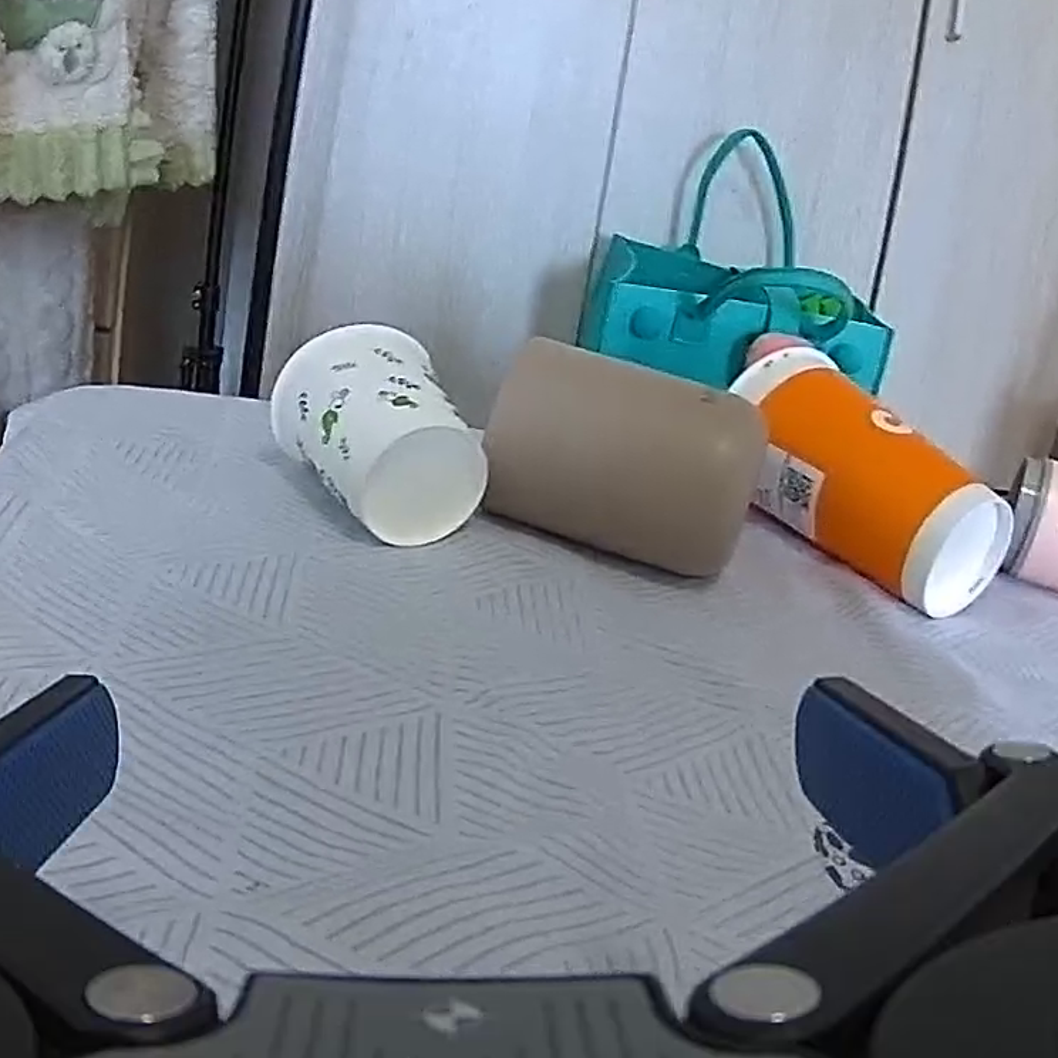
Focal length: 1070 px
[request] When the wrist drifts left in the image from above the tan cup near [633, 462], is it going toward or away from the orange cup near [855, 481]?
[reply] away from
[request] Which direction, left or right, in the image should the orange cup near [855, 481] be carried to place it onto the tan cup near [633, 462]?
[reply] left
